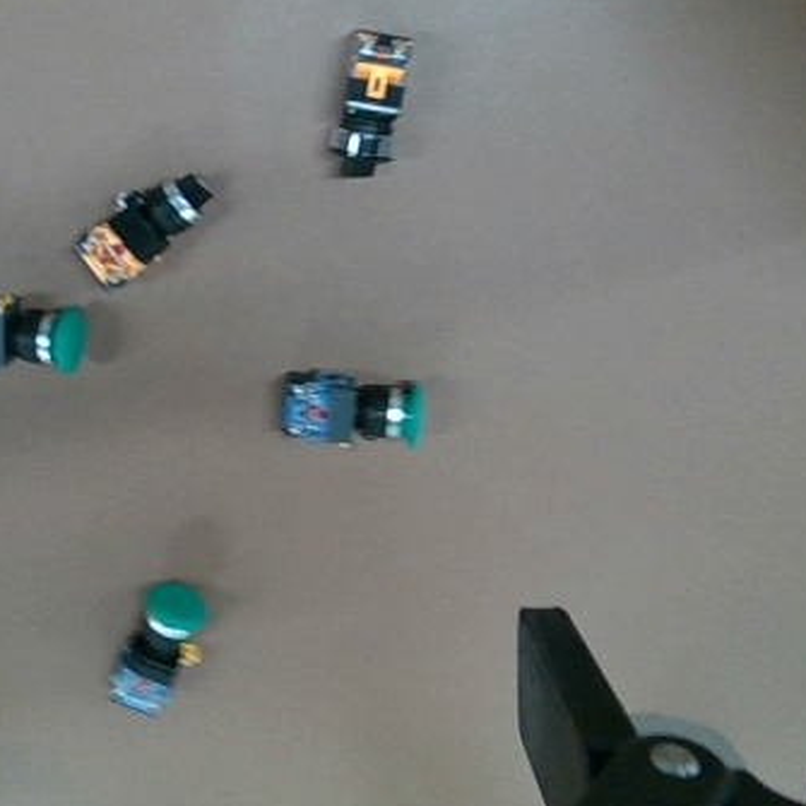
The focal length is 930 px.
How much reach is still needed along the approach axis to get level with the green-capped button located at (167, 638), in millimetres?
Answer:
Still 374 millimetres.
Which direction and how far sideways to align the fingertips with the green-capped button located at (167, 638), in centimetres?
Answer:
Roughly 6.9 centimetres to the left.
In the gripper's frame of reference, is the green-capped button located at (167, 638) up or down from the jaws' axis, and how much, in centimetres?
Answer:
It's 19.5 centimetres down in the gripper's frame.
